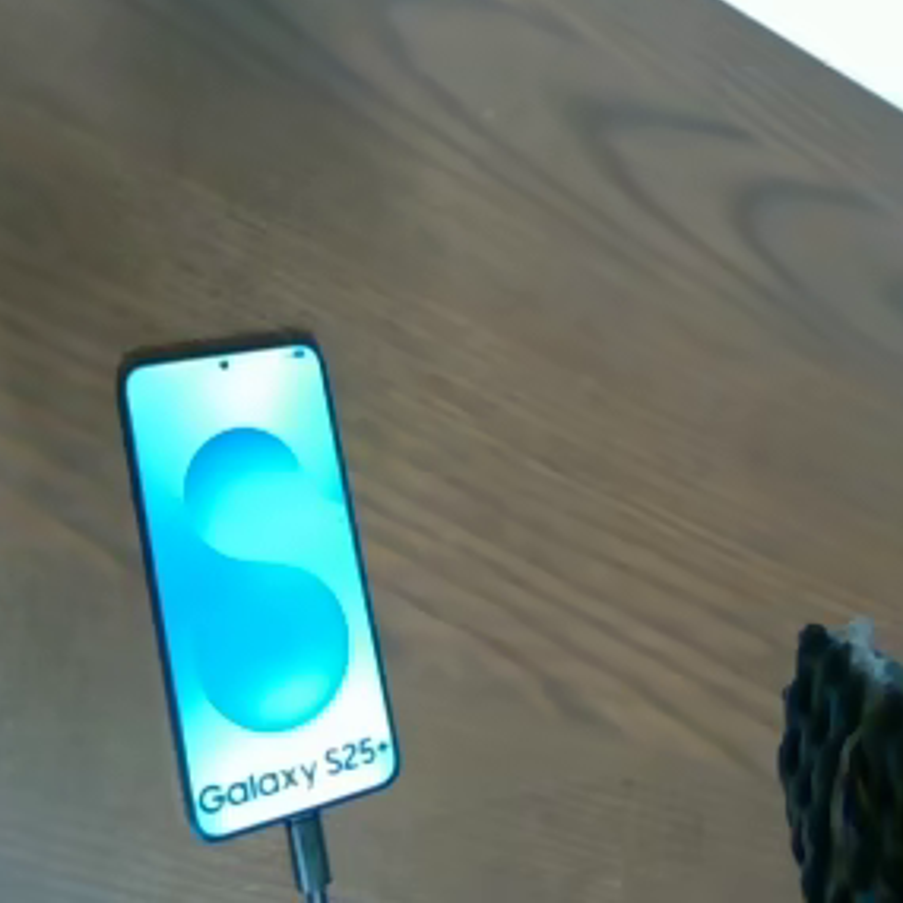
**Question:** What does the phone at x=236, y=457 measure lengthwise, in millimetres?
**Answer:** 158 mm

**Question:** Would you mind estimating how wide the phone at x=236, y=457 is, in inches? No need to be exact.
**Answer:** 3 in

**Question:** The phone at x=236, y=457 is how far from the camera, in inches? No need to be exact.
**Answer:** 14 in

